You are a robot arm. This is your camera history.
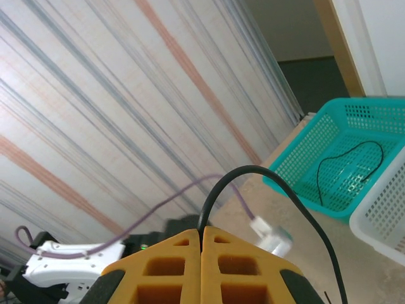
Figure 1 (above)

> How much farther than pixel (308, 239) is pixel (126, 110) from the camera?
13.2 cm
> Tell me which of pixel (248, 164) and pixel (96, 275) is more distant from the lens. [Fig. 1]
Pixel (248, 164)
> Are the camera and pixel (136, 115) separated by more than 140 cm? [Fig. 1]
No
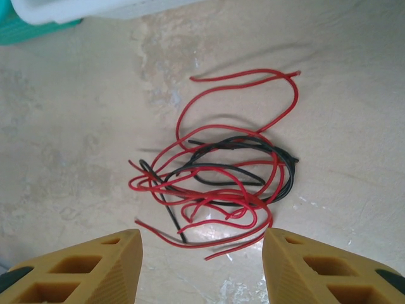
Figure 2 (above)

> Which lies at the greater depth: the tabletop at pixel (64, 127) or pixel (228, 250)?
The tabletop at pixel (64, 127)
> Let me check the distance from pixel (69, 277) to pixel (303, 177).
19.6 cm
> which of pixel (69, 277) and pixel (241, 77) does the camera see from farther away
Pixel (241, 77)
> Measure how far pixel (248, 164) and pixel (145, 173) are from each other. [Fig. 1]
40.0 cm
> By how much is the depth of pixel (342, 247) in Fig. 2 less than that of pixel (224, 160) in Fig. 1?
72.0 cm
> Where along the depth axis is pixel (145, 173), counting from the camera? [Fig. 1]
80.8 cm
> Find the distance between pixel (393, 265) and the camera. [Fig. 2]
18.9 cm
